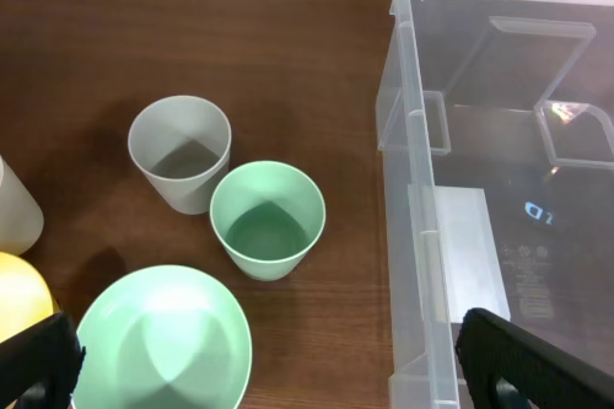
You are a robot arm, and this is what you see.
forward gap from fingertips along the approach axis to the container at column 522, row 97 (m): 0.339
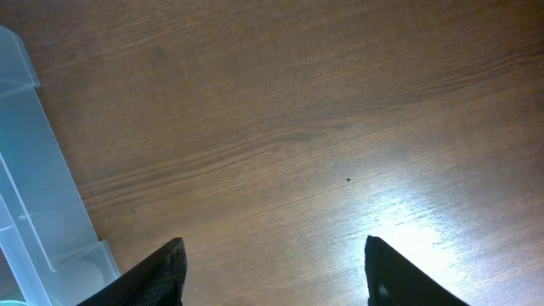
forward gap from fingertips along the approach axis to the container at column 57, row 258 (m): 0.180
